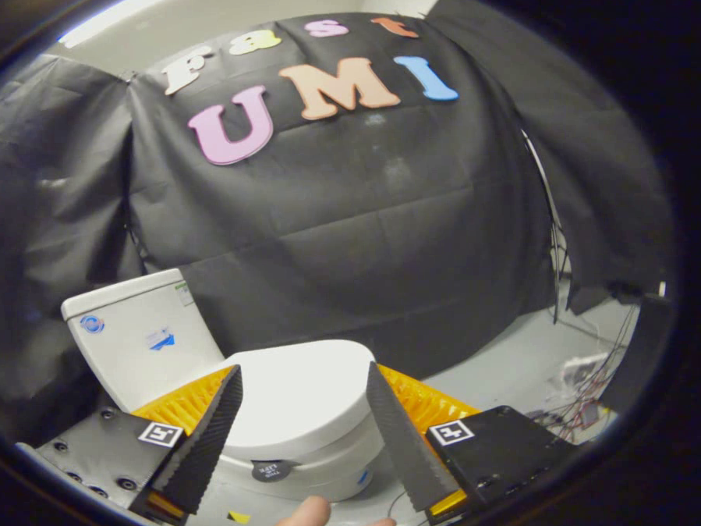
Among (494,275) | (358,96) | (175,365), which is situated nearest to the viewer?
(175,365)

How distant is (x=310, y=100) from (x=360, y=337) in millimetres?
875

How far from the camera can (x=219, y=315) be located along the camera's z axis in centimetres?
76.5

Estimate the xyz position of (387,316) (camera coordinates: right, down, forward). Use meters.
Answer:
(0.115, 0.185, 0.760)

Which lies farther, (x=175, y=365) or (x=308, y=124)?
(x=308, y=124)

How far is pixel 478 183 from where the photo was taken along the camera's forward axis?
2.299ft

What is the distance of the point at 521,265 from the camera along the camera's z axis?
0.78m

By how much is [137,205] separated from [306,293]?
74.2 centimetres

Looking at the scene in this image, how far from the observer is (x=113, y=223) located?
0.58 m

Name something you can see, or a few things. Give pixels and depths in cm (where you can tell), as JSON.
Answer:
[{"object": "closed toilet lid", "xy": [296, 398]}, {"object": "tank", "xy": [136, 335], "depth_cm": 37.7}]

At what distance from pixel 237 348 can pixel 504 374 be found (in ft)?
2.99

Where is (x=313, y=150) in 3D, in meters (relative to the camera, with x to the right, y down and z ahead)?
(-0.096, -0.383, 0.682)

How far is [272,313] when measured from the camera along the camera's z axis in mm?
763

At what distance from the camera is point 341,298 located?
0.75 metres

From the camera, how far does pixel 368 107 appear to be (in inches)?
25.94

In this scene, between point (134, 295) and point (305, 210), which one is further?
point (305, 210)

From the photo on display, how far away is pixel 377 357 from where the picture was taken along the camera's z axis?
78.8cm

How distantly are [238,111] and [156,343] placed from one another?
828mm
